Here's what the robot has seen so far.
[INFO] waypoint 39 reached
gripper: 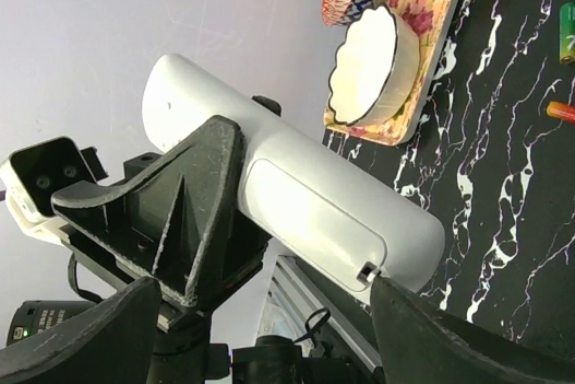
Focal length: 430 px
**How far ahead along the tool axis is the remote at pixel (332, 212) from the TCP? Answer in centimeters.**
~2.2 cm.

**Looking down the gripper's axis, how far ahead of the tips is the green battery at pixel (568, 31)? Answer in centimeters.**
~23.2 cm.

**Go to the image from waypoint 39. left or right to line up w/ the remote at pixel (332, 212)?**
Right.

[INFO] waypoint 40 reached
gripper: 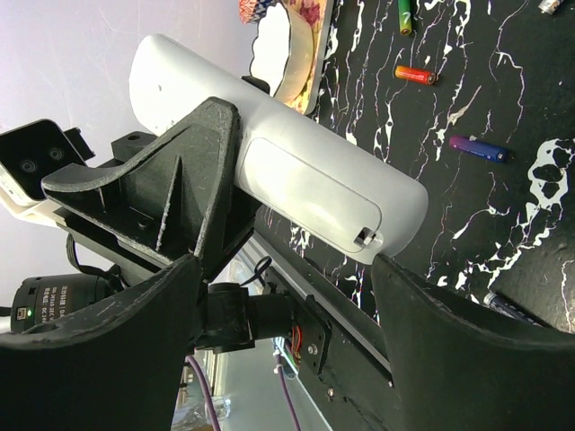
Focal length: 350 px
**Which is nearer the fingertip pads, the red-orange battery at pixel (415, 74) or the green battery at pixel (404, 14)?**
The red-orange battery.

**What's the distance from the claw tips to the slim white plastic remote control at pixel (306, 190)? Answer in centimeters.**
~3.3 cm.

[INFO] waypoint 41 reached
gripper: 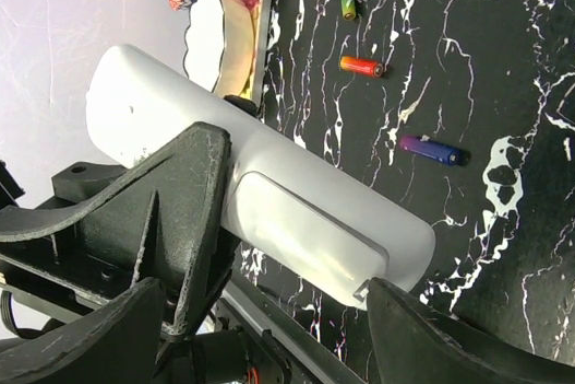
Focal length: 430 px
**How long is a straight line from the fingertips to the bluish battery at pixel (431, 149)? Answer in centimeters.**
~17.4 cm.

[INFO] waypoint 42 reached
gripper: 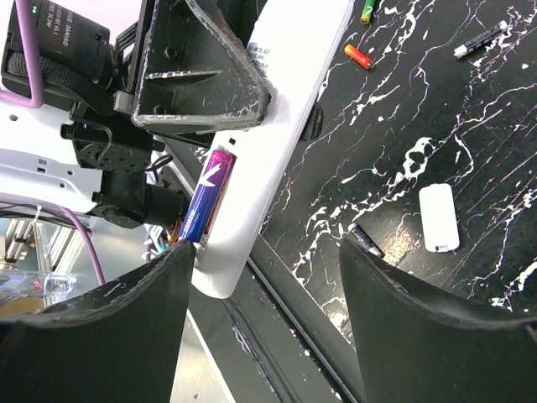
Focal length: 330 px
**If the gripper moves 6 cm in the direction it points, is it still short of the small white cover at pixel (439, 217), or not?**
Yes.

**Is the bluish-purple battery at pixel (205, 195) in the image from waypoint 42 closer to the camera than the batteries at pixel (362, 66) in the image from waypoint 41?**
Yes.

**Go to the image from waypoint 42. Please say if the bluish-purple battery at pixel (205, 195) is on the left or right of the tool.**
Left.

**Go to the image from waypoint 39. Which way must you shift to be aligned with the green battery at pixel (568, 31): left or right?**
Right.

